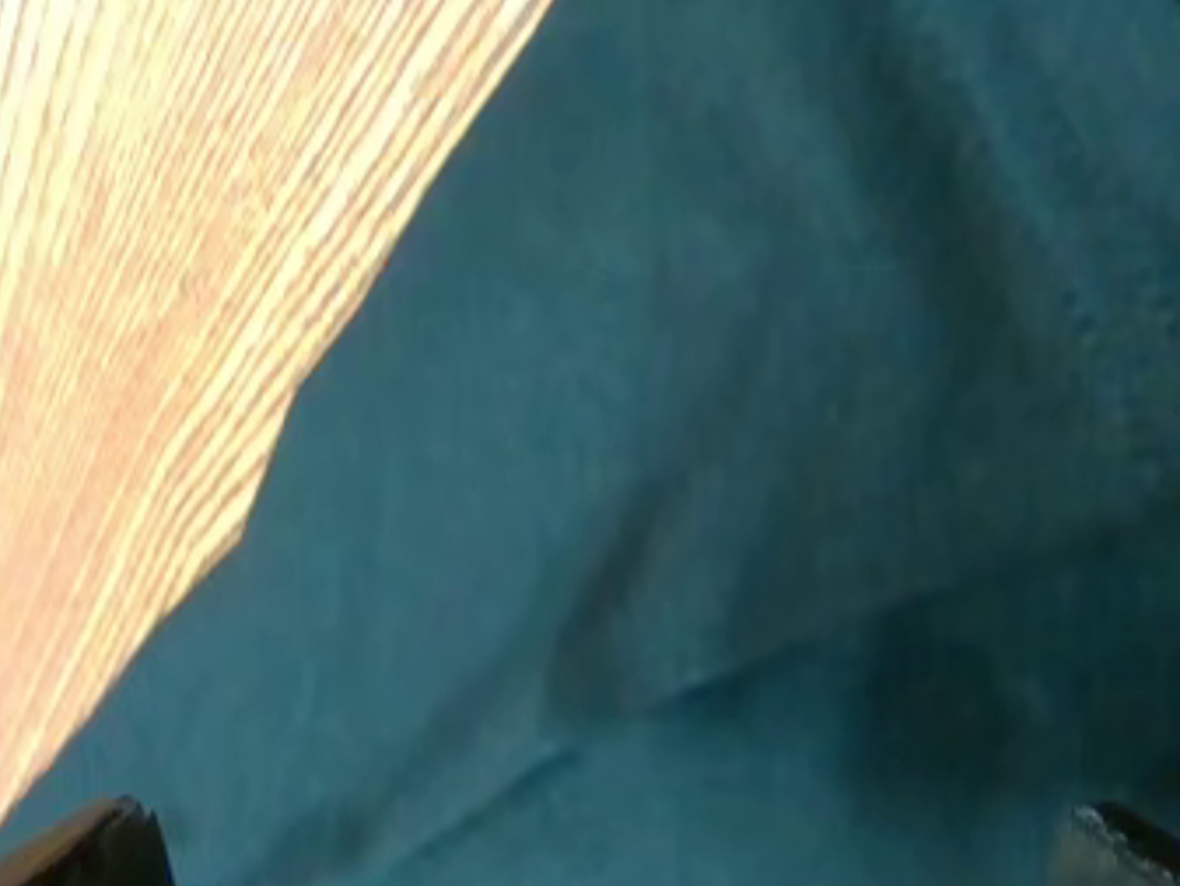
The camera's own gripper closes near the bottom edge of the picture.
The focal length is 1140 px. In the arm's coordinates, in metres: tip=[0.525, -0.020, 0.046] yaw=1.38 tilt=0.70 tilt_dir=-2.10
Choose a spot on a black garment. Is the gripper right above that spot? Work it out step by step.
Black garment: at (1013, 411)
Going straight down, the gripper lands at: (878, 666)
Gap right in the image ≈ 0.014 m
Gap up in the image ≈ 0.032 m
Image right, in the arm's axes = (cos(yaw), sin(yaw)) = (cos(1.38), sin(1.38)) = (0.190, 0.982)
Image up, in the arm's axes = (-sin(yaw), cos(yaw)) = (-0.982, 0.190)
Move = gap right × image right + gap up × image up = 0.014 × (0.190, 0.982) + 0.032 × (-0.982, 0.190) = (-0.029, 0.020) m
New position = tip + move = (0.525, -0.020) + (-0.029, 0.020) = (0.496, 0.000) m
Distance to move = √((-0.029)² + 0.020²) = 0.035 m
Lined up (within 0.02 m)? 0.035 ≥ 0.02, so no
